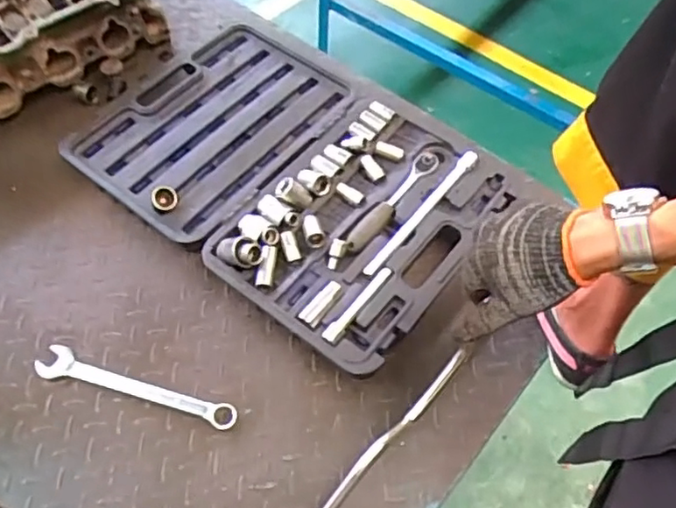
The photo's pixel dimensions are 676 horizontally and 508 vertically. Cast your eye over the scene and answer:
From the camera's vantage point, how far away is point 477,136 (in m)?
1.884

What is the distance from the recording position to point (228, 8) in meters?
1.095

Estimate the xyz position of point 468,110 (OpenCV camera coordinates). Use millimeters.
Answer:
(397, -437, 1832)

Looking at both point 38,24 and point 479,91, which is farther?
point 479,91

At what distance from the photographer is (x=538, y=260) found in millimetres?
468

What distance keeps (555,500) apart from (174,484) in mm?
957

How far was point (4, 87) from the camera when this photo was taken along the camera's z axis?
932 millimetres

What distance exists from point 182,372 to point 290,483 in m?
0.184

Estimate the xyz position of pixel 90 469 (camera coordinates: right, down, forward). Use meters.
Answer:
(-0.273, 0.238, 0.663)

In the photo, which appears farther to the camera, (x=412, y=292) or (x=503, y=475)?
(x=503, y=475)

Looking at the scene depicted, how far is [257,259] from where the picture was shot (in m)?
0.759

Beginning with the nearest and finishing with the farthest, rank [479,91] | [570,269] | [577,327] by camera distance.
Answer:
[570,269] → [577,327] → [479,91]

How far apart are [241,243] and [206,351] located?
5.50 inches

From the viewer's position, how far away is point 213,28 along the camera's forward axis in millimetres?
1069

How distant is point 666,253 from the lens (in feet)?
1.381

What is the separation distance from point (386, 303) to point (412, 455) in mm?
179

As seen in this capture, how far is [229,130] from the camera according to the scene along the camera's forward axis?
917 mm

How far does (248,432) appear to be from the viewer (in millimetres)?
683

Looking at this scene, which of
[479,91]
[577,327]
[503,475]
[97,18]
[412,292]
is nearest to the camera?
[577,327]

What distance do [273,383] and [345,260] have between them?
180 millimetres

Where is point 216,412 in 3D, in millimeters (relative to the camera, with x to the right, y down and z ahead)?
(-138, 181, 685)

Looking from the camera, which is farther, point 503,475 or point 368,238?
point 503,475

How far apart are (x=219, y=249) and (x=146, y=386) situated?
19.1 centimetres
